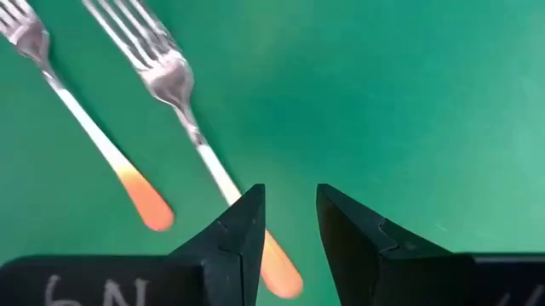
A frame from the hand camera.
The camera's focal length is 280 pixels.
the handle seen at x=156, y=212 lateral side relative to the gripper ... Left
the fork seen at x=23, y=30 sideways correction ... Left 15 centimetres
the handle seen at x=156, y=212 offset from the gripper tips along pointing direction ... 5 centimetres
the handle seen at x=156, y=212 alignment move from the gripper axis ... Left 8 centimetres and down 4 centimetres
